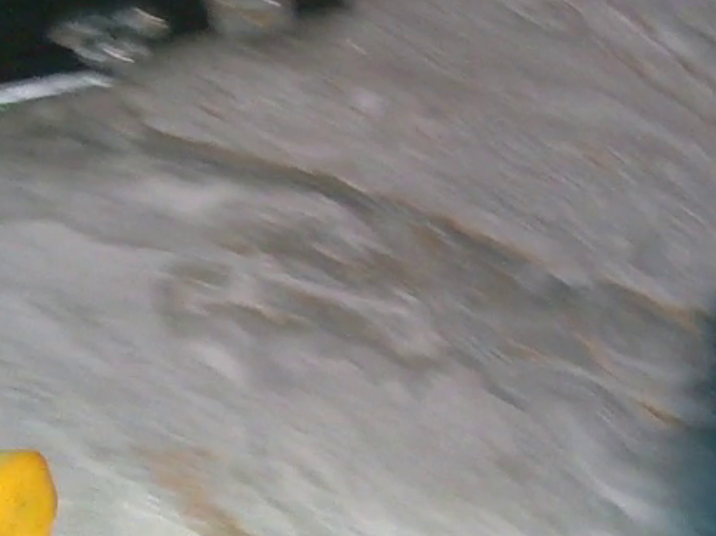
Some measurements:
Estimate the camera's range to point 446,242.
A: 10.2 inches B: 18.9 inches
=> A
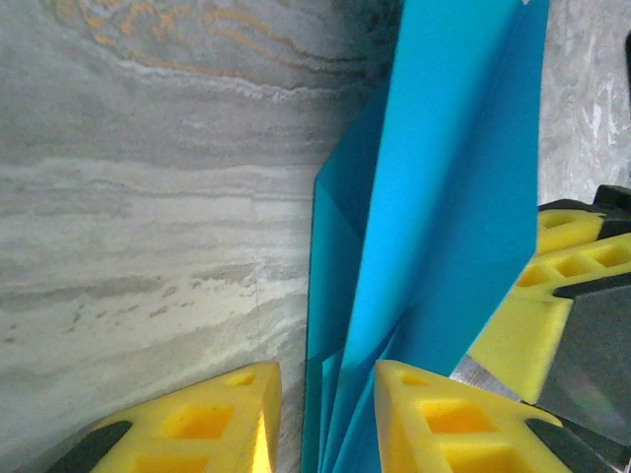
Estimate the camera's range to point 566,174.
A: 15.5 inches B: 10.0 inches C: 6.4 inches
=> B
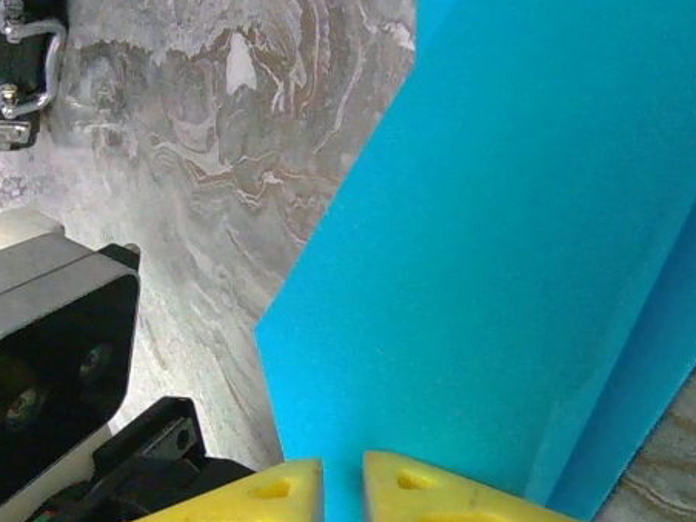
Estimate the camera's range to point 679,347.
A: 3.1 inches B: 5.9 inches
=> A
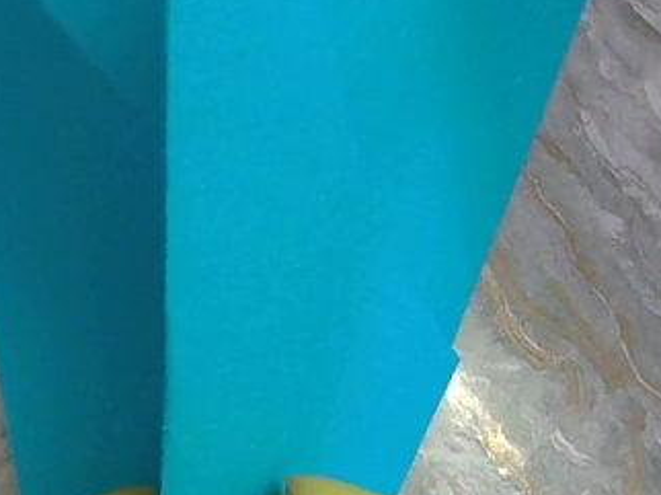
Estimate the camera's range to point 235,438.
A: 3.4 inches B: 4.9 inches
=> A
